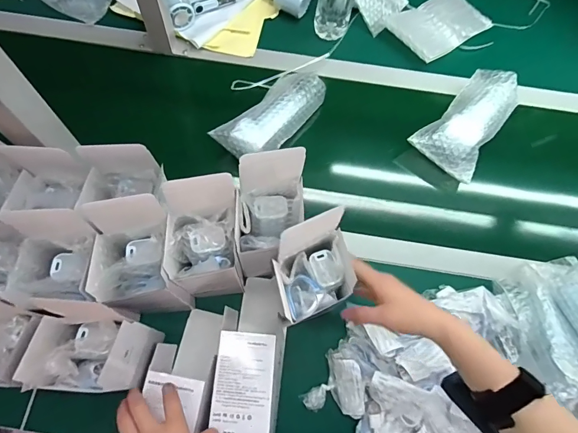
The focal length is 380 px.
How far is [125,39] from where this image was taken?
2.335ft

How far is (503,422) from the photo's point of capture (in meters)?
0.374

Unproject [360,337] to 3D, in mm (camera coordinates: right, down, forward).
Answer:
(99, 169, 537)

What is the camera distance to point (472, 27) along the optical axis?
2.483ft

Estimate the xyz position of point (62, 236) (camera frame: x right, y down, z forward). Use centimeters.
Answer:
(-22.5, 2.0, 36.2)

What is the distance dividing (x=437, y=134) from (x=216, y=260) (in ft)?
1.409

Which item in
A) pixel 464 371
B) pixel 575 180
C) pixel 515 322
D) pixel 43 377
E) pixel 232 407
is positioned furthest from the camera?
pixel 575 180

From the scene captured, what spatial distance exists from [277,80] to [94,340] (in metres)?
0.513

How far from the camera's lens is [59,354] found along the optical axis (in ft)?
1.143

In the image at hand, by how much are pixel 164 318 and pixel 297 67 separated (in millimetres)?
510

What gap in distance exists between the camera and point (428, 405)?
490mm

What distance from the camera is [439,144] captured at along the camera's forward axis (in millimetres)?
624

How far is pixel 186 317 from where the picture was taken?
549 millimetres

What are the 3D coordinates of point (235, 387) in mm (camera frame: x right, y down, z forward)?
(-65, 207, 457)

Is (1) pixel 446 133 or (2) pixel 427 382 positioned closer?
(2) pixel 427 382

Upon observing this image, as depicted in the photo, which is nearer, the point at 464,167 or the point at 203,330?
the point at 203,330

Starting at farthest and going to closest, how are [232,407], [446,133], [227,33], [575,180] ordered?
[575,180] > [227,33] > [446,133] > [232,407]

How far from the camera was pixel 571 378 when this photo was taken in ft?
1.452

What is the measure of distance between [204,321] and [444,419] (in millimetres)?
341

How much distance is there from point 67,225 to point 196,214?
0.126 meters

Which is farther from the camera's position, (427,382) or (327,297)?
(427,382)

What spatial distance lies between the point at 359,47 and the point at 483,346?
0.606 meters

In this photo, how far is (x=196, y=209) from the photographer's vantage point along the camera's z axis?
1.337ft
